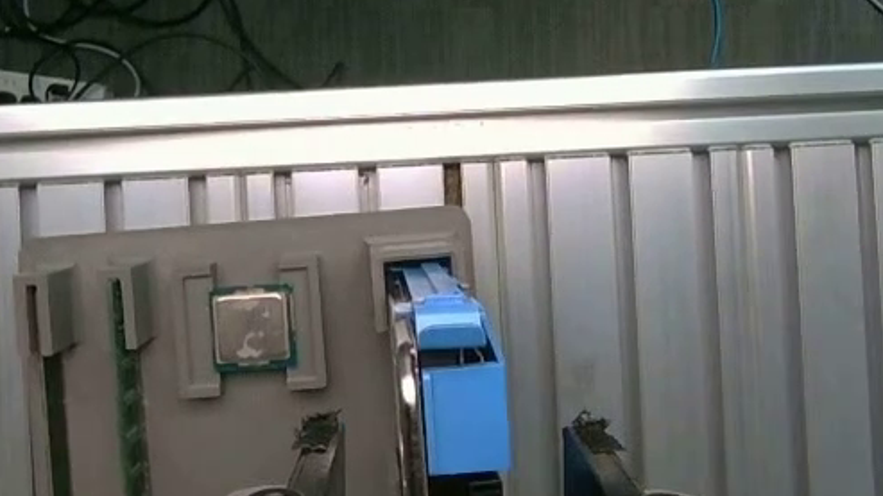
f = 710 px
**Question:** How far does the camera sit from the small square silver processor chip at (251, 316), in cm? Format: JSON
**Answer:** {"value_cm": 30.9}

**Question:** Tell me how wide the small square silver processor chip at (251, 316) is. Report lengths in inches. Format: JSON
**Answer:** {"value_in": 1.3}

